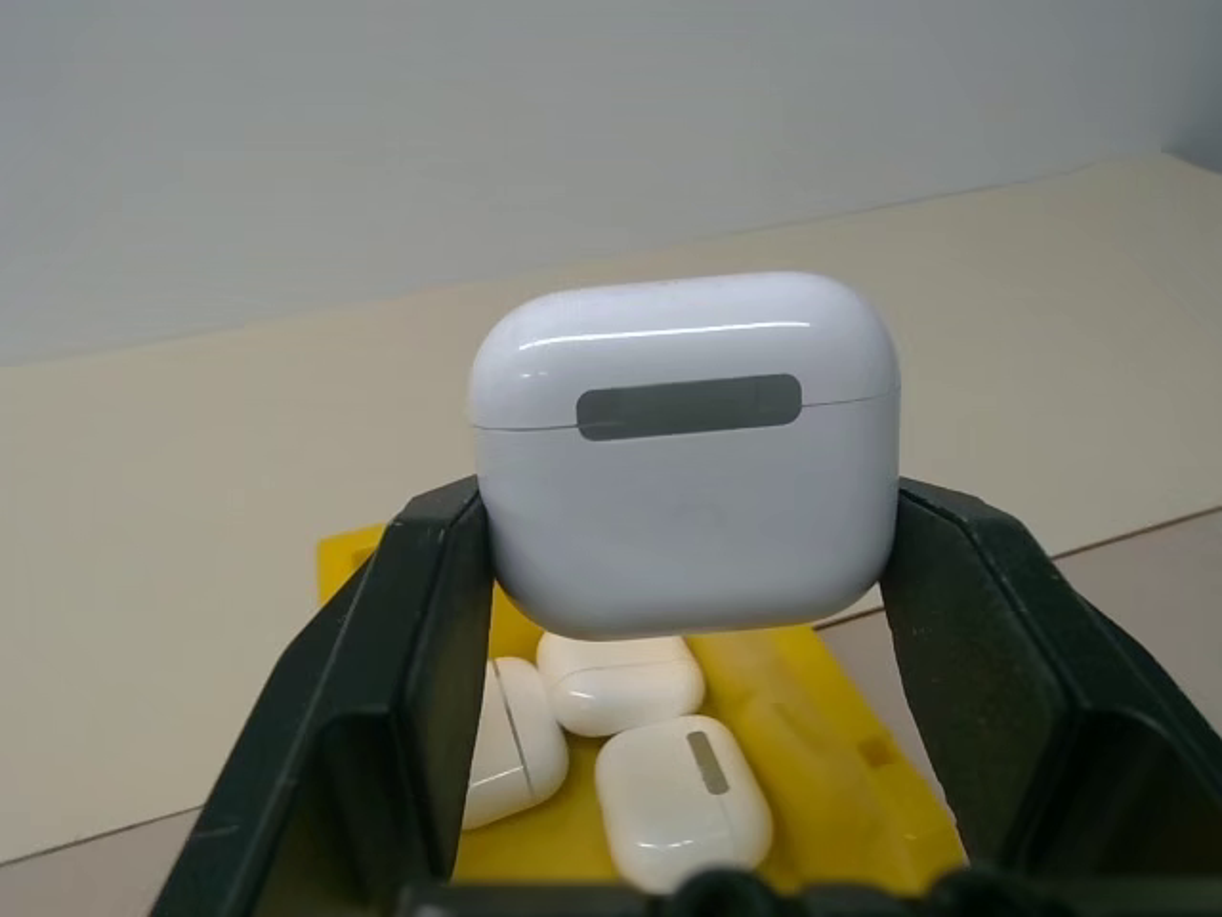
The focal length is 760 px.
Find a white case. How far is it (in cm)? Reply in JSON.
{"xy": [690, 438], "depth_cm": 8.3}
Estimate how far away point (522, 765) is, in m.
0.214
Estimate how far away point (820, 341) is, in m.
0.081
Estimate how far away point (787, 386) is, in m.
0.082
